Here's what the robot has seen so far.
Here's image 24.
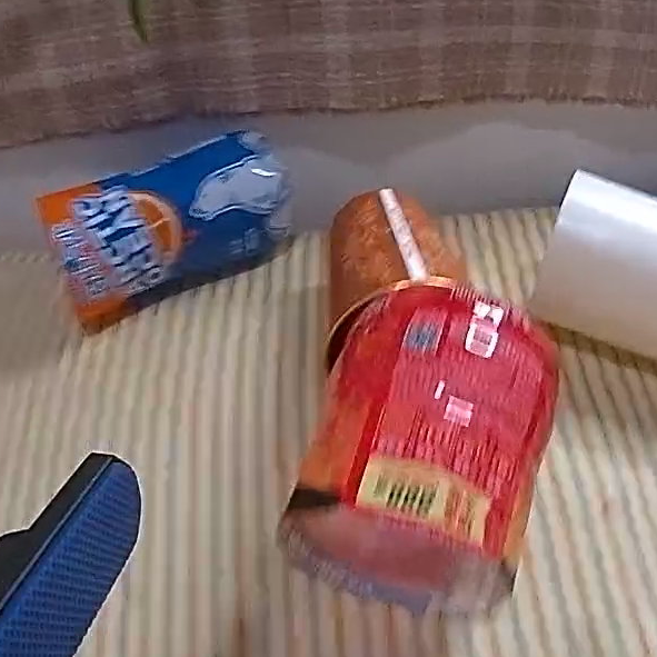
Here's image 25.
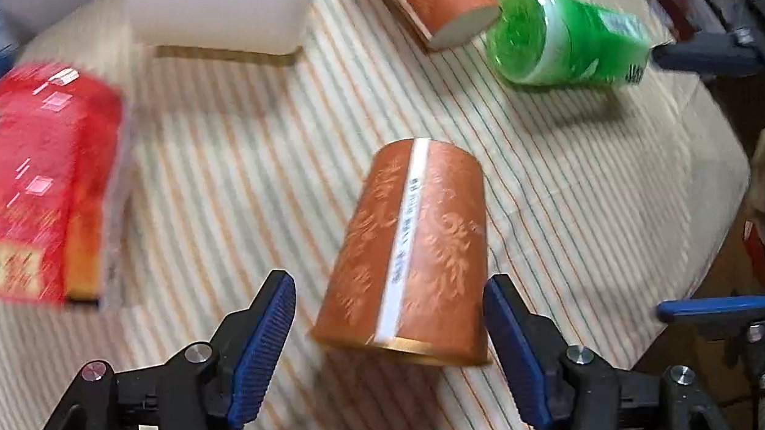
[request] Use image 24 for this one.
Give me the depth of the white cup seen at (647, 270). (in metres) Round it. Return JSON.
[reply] {"result_m": 0.28}
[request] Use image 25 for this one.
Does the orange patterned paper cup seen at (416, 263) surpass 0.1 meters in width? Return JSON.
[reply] {"result": false}
